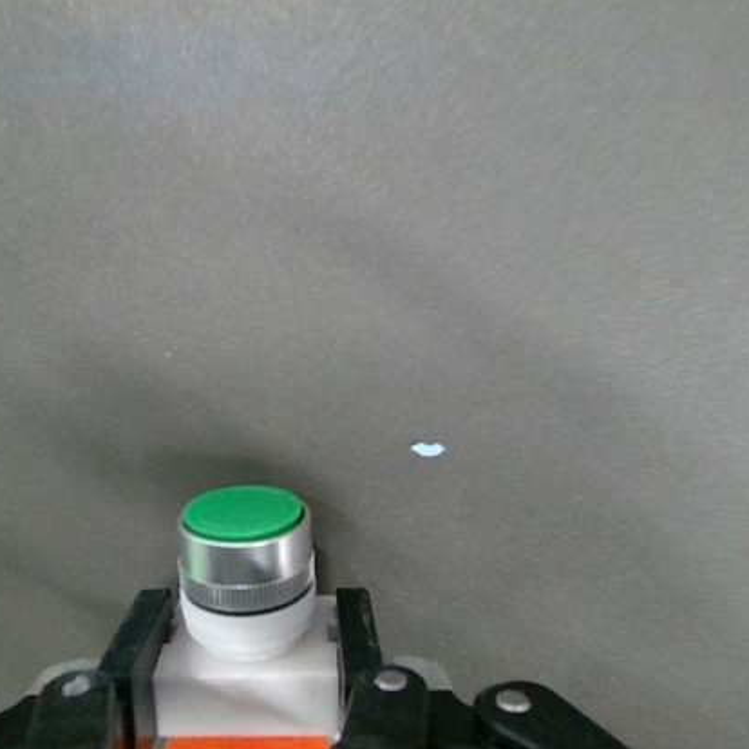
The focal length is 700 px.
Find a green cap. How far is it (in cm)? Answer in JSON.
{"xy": [254, 512], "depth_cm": 14.3}
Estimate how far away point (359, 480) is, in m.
0.160
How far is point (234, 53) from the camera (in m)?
0.138
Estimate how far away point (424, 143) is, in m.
0.140
